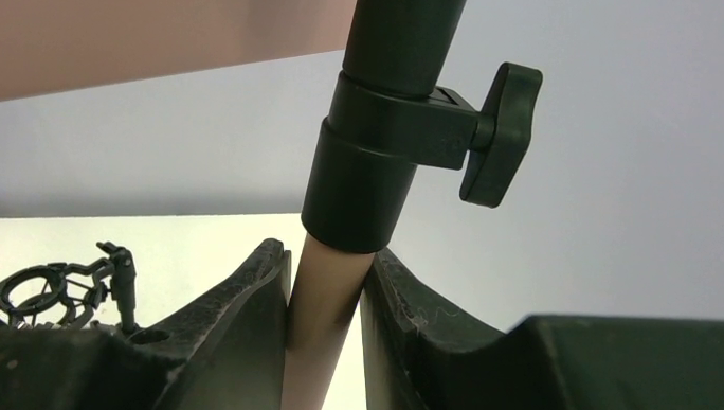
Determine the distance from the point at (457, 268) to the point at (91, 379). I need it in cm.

72.9 cm

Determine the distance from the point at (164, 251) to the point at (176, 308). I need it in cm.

13.0 cm

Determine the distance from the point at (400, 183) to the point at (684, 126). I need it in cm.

74.5 cm

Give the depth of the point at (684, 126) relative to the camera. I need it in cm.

68.3 cm

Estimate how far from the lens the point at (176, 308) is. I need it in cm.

64.7 cm

